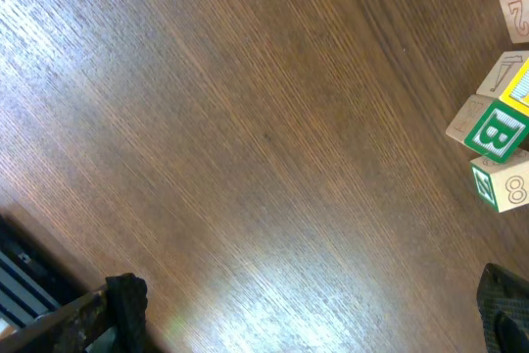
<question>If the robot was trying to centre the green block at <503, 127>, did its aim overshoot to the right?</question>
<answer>no</answer>
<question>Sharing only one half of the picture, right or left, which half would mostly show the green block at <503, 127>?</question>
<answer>right</answer>
